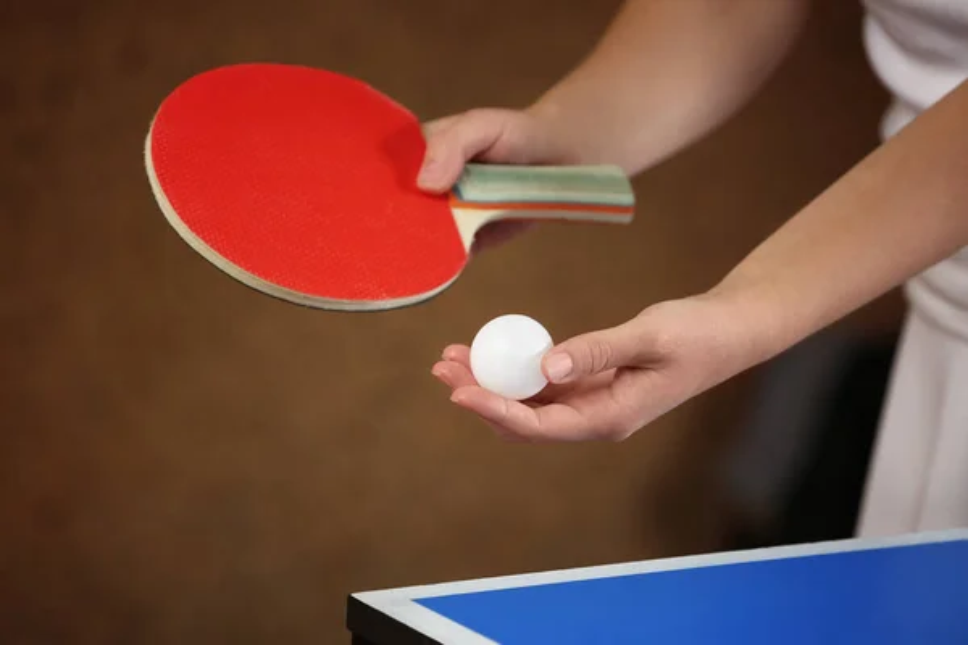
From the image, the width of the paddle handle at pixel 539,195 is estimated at 2.8 cm.
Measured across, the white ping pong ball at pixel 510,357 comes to 3.8 cm.
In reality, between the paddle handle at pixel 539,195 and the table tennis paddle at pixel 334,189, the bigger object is the table tennis paddle.
